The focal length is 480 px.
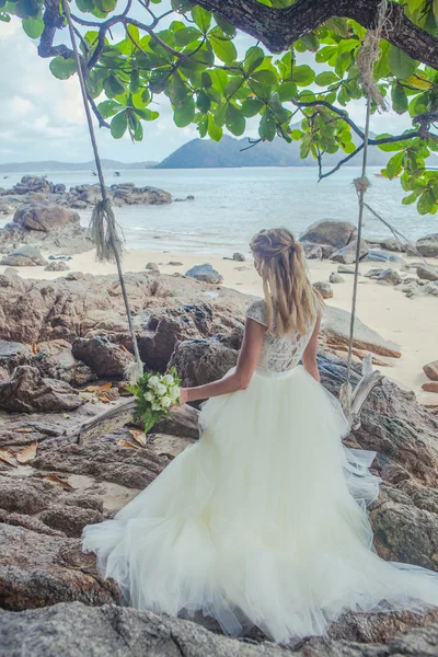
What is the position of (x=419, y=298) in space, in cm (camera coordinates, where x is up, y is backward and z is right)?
(51, -816, 344)

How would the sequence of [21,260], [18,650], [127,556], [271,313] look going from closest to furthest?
[18,650]
[127,556]
[271,313]
[21,260]

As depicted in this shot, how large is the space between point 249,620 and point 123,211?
92.8 ft

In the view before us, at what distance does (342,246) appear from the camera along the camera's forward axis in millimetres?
14039

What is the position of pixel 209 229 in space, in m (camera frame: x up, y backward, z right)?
(3.99, -19.23, -0.37)

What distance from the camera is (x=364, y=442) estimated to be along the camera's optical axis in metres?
2.52

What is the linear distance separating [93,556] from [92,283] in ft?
13.9

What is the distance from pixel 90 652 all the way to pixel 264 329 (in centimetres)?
125

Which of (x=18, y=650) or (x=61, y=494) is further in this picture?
(x=61, y=494)

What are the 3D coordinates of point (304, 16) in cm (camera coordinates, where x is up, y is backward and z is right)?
(100, -153, 28)

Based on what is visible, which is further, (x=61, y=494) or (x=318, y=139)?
(x=318, y=139)

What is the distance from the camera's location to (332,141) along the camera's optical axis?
2.67m

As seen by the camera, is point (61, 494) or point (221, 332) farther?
point (221, 332)

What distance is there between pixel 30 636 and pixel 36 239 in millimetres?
14495

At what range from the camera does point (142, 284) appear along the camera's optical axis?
5723 millimetres

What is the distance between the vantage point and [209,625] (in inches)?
55.1

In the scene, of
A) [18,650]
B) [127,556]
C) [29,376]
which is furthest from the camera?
[29,376]

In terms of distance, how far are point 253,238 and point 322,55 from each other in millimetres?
1024

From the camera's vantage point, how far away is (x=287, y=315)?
6.18 ft

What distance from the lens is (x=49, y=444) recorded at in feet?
8.41

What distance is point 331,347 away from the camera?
519cm

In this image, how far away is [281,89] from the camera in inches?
84.0

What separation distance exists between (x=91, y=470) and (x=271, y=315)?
1.14 meters
